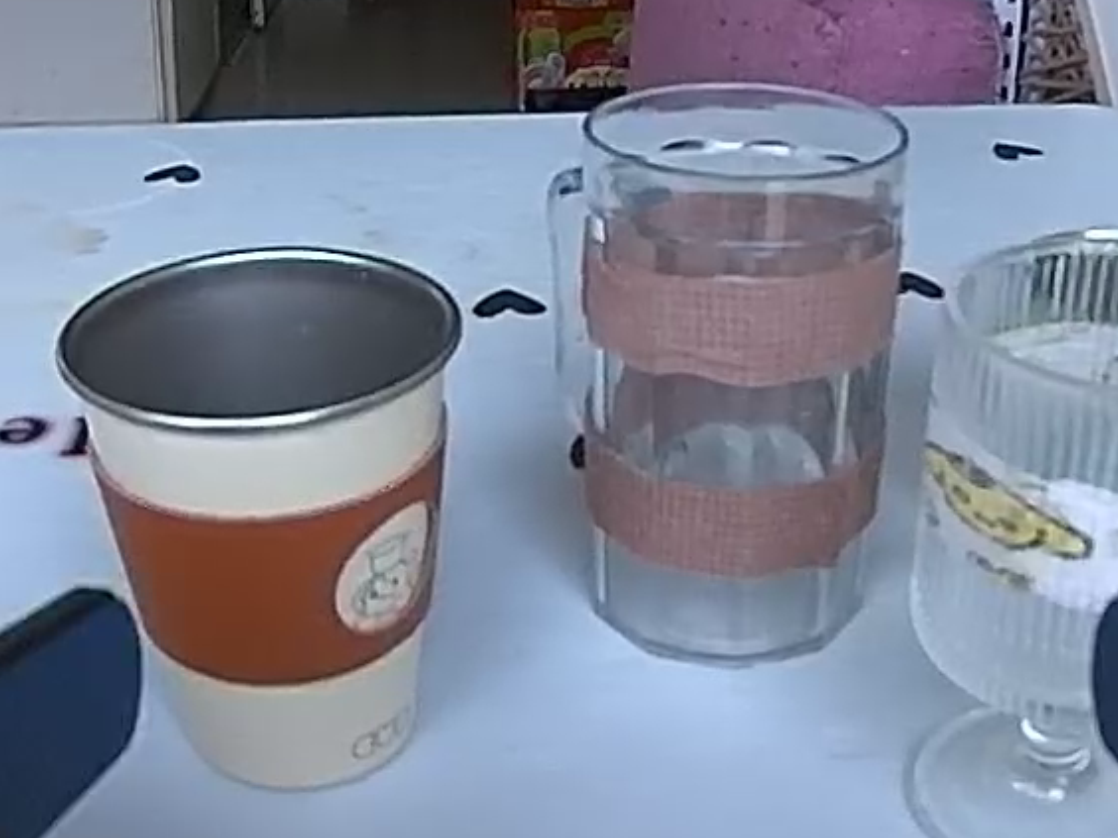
Query: is a 9.9 cm opening between the fingers too small for the cup?
(A) Yes
(B) No
Result: B
Query: Which way must the cup move to be centred horizontally in the photo, right or left?
(A) right
(B) left
Result: A
